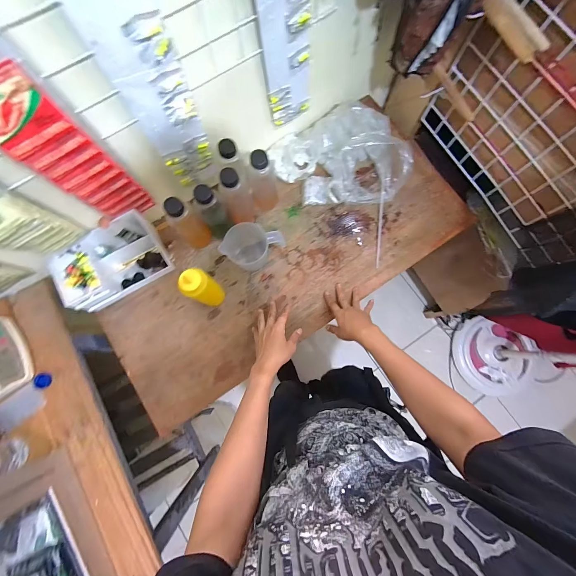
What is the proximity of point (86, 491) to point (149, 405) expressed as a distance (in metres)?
0.183

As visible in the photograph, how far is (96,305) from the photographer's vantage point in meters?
0.662

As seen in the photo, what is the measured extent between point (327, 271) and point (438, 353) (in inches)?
39.99

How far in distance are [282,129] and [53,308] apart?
0.709 meters

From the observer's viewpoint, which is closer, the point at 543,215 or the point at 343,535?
the point at 343,535

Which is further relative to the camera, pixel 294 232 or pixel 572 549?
pixel 294 232

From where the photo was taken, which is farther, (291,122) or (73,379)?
(291,122)

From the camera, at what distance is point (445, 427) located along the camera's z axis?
39.7 centimetres

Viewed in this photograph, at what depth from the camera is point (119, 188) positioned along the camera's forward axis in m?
0.560

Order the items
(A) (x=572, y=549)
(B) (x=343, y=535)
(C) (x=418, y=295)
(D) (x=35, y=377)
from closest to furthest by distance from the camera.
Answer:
1. (A) (x=572, y=549)
2. (B) (x=343, y=535)
3. (D) (x=35, y=377)
4. (C) (x=418, y=295)

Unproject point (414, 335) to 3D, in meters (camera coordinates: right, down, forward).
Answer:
(0.664, 0.251, 1.448)

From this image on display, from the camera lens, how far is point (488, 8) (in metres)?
0.490

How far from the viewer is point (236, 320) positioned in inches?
27.64

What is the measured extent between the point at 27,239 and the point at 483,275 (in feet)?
3.843

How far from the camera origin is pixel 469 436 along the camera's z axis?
0.371m

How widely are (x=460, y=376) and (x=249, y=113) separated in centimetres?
145.5

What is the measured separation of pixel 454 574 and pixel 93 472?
67.2 cm

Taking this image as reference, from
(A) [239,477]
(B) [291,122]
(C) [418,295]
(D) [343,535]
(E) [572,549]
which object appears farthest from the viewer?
(C) [418,295]

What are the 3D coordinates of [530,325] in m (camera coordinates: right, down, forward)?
(1.102, 0.172, 1.249)

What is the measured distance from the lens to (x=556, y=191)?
59.7 centimetres

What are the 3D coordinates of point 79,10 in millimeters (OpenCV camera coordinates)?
(-242, -322, 320)

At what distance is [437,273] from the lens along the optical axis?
109.3cm

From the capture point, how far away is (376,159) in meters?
0.742
